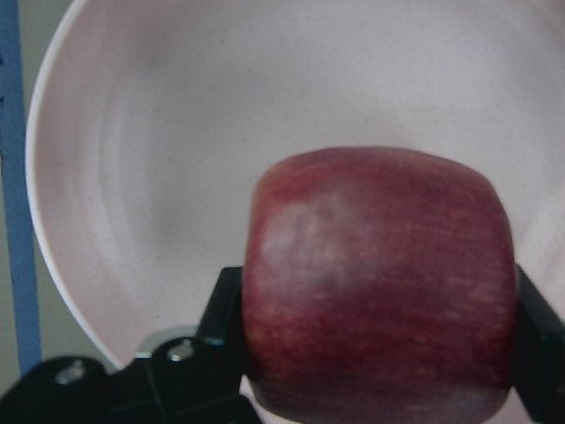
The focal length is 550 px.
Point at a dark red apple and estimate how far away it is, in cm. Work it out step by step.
Position in the image: (379, 286)
Endpoints: (243, 293), (516, 293)
Size in the image = 516 - 243 = 273 px
True size ≈ 6.0 cm
Distance = focal length * true size / size in the image = 550 * 6.0 / 273 = 12.1 cm
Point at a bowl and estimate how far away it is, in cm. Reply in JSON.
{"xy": [457, 19], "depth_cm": 15.6}
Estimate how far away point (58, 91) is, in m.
0.153
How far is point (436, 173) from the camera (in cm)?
12.8
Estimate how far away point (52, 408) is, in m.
0.089
